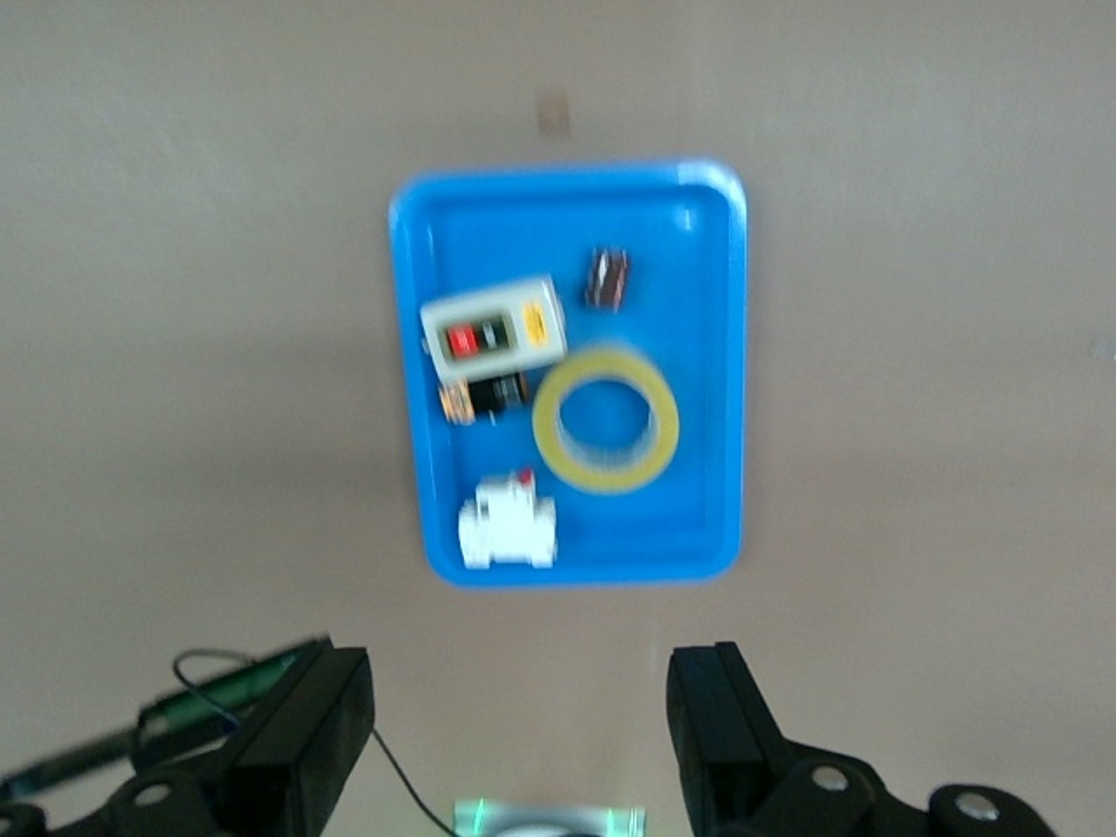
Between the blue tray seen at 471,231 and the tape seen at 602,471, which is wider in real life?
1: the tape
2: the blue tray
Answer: 2
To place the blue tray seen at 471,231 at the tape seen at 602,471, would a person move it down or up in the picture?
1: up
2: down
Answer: 2
